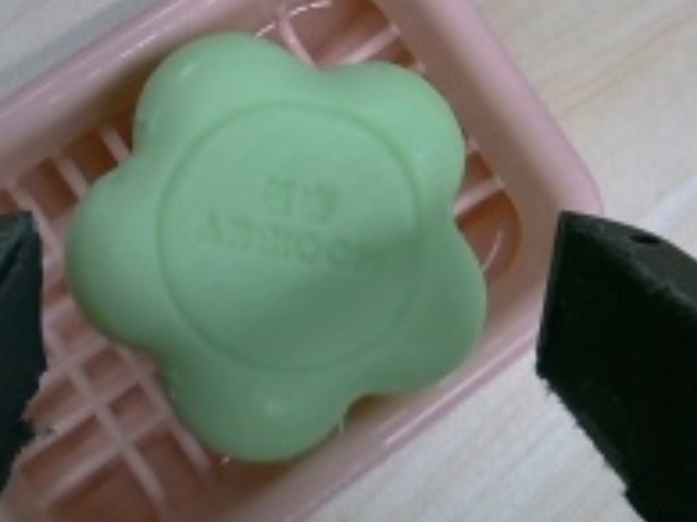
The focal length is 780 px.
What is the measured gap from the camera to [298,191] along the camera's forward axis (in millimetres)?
114

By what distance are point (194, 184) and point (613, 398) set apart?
0.198 feet

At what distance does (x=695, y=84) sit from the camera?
187mm

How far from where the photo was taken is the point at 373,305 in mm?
117

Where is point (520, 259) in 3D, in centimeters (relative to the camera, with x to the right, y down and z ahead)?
(3.1, -0.1, 15.2)

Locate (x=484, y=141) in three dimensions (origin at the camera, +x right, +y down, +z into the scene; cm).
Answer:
(2.5, -2.3, 15.5)

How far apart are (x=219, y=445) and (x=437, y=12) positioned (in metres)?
0.086

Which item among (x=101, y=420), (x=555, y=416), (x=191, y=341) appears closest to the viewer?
(x=191, y=341)

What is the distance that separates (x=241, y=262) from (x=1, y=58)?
0.080 m

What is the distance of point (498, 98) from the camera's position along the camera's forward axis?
5.83 inches

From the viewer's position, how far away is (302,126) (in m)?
0.115

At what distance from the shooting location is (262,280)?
11.2cm

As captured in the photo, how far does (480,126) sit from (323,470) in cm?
7.1

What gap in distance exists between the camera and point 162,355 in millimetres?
113

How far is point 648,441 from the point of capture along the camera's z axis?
0.284ft

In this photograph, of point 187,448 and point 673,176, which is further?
point 673,176

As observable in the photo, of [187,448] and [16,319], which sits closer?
[16,319]
